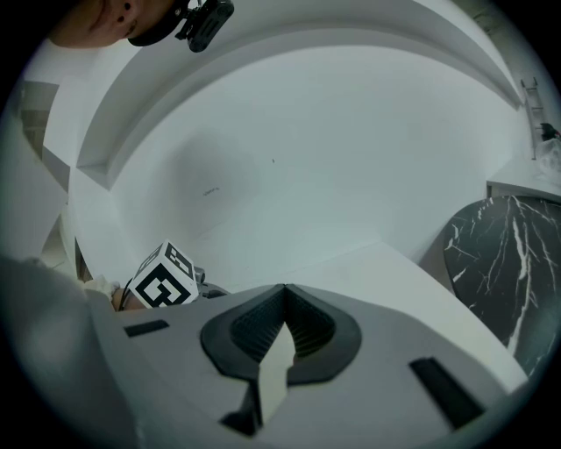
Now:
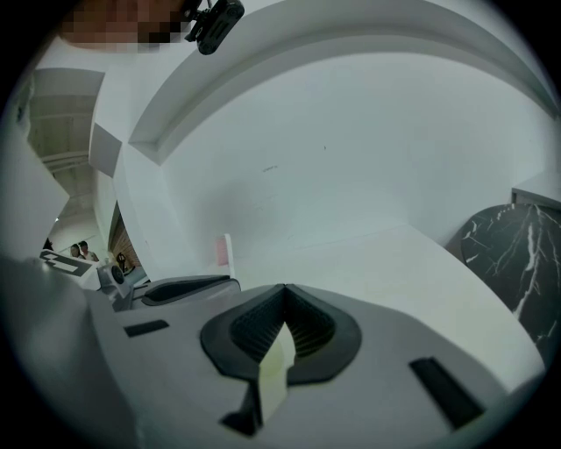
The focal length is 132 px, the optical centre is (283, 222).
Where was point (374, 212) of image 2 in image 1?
[340, 232]
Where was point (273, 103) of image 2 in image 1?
[211, 112]
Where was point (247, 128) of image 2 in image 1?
[184, 144]
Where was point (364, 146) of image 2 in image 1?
[321, 154]
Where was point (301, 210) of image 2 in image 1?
[253, 239]
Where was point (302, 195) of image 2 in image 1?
[252, 220]
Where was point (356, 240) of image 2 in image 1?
[321, 267]
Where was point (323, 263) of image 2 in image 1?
hidden
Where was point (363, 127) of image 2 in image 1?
[319, 131]
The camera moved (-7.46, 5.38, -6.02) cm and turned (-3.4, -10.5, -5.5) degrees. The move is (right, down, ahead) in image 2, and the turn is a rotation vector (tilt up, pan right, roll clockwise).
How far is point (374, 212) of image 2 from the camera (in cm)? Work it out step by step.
Match in image 1: (340, 232)
Lens distortion: too large to triangulate
Depth by eye ~ 34.9 cm
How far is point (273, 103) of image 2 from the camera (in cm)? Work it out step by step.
Match in image 1: (211, 112)
Lens distortion: too large to triangulate
Depth by eye ~ 32.1 cm
